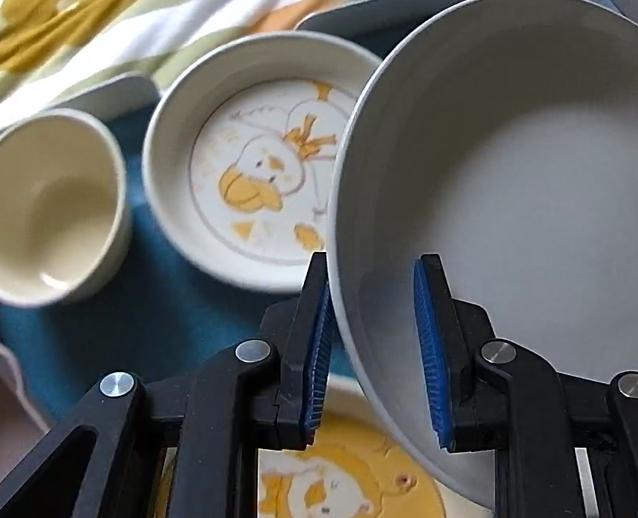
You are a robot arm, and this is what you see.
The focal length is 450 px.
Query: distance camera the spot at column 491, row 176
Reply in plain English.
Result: Measured from the camera, the spot at column 491, row 176 is 13.7 centimeters away.
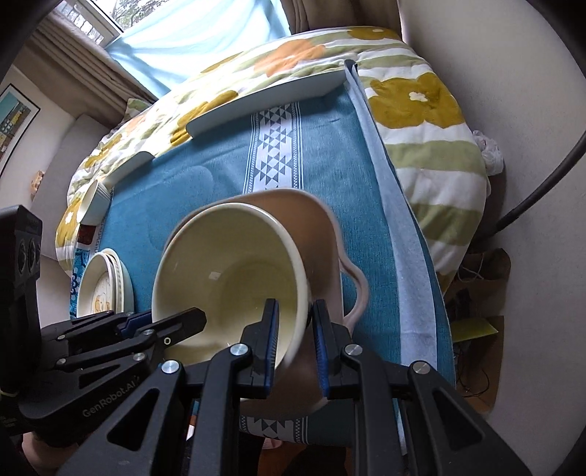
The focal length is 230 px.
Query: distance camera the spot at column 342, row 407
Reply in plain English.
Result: Measured from the camera, the spot at column 342, row 407 is 14.1 centimeters away.
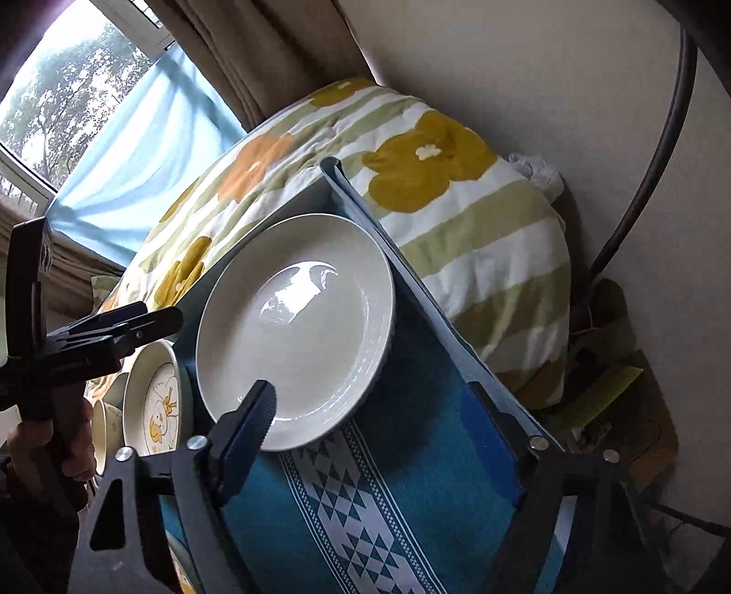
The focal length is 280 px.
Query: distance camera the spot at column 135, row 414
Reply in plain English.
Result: Measured from the camera, the spot at column 135, row 414 is 25.7 centimeters away.
